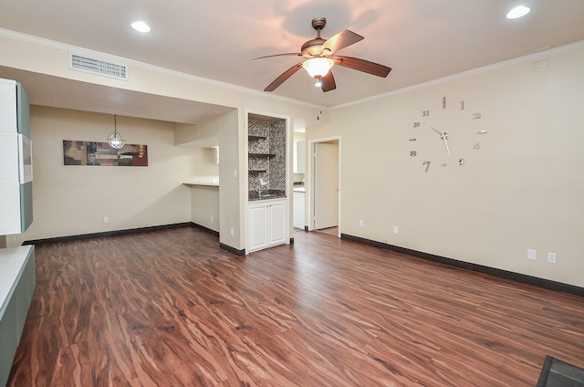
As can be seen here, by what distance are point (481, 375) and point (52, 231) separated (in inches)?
266

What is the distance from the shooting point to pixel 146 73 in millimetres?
3477

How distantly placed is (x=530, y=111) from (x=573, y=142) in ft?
1.79

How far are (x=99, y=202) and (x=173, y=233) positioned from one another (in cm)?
157

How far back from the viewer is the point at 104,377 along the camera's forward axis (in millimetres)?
1866

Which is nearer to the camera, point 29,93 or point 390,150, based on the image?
point 29,93

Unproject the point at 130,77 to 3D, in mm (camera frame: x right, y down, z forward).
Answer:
(-1942, -1403, 3367)

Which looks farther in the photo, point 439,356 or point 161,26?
point 161,26

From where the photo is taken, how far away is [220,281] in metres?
3.46

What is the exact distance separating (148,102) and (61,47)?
112cm

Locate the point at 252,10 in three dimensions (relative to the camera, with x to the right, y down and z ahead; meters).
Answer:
(-0.33, -1.52, 2.32)

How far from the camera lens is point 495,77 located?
3.54m

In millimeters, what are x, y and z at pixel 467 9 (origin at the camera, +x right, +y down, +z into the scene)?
(1457, -1525, 2316)

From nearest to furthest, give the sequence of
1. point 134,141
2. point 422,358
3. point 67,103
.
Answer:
point 422,358, point 67,103, point 134,141

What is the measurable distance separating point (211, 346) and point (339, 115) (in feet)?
15.2

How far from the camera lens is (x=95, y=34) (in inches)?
107

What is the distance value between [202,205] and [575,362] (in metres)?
6.24

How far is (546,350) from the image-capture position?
2.14 m

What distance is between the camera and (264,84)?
4.24 meters

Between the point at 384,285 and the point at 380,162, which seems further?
the point at 380,162

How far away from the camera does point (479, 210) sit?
375cm

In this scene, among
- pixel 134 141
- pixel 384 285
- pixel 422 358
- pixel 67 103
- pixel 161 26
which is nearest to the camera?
pixel 422 358

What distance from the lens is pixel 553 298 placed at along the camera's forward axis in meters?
2.99
